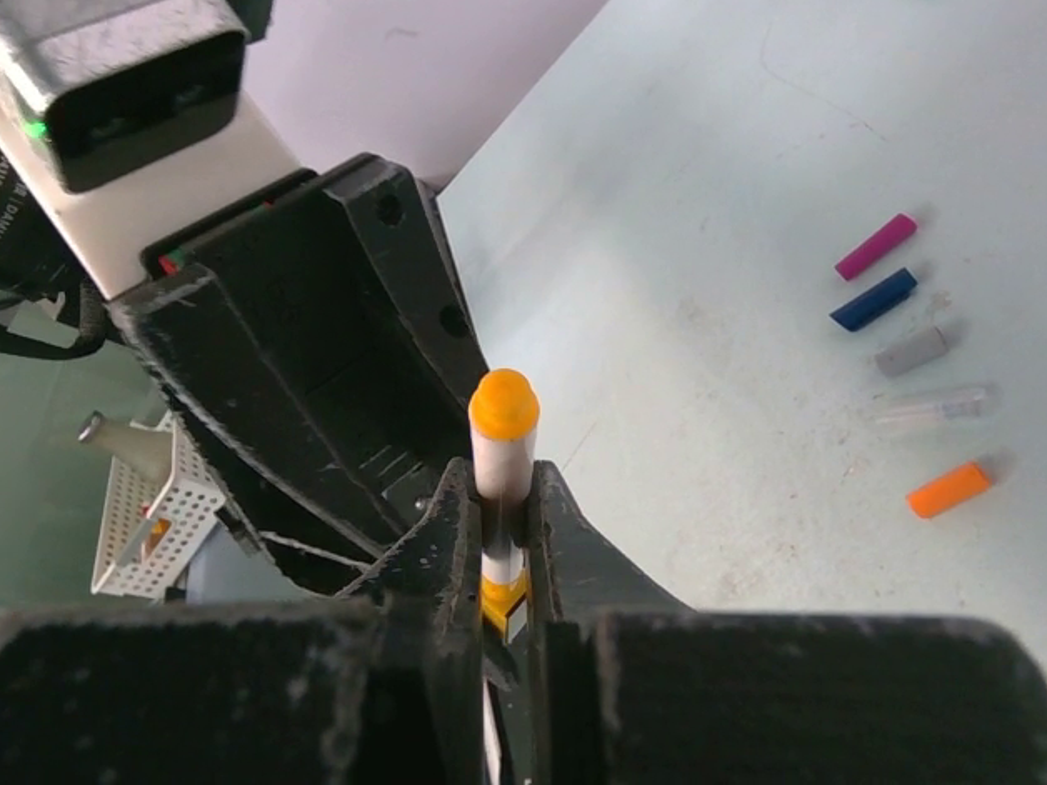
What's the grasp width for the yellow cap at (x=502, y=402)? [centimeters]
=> 1.0 cm
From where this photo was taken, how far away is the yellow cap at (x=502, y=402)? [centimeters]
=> 10.8 cm
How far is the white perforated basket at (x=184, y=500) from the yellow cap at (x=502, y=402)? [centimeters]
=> 83.7 cm
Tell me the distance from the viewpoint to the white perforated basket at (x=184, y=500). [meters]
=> 0.840 m
